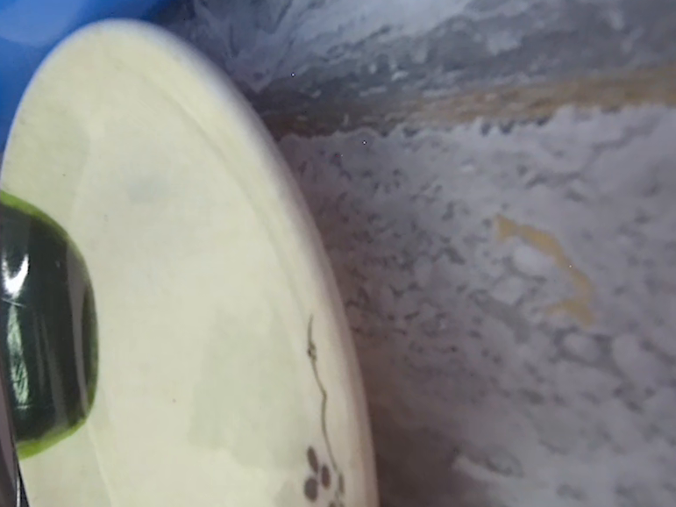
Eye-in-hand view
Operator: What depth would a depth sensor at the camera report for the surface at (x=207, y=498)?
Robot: 129 mm
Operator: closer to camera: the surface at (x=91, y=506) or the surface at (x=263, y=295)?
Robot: the surface at (x=263, y=295)
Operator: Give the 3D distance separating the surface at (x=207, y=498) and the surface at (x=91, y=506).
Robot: 65 mm
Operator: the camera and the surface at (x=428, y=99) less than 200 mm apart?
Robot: yes
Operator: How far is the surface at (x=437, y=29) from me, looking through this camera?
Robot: 83 mm
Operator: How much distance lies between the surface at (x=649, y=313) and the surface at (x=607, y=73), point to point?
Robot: 25 mm
